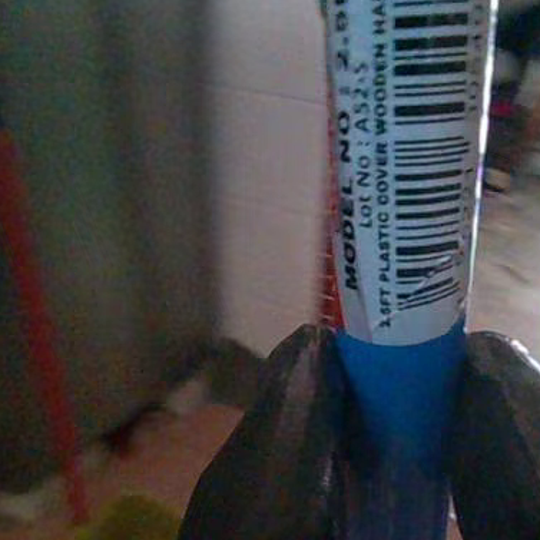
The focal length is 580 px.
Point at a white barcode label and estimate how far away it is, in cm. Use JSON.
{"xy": [404, 49], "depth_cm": 6.2}
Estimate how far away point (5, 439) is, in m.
0.95
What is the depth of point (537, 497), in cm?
6.2
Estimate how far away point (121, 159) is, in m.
1.02
